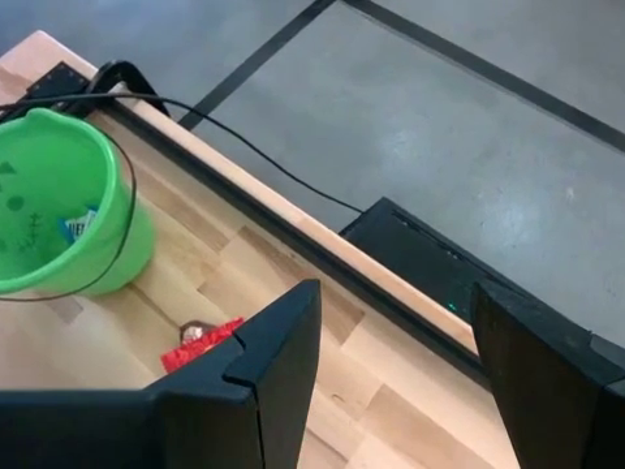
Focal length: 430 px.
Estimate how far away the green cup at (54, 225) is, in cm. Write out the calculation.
Physical size ~ 16.6 cm
Opposite edges: (54, 111), (54, 295)
Size in pixels = 295 - 111 = 184 px
Distance from the camera = focal length * physical size / size in pixels = 430 * 16.6 / 184 = 38.8 cm
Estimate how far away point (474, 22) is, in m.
1.735
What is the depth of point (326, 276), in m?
0.455
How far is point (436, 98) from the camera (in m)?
1.589
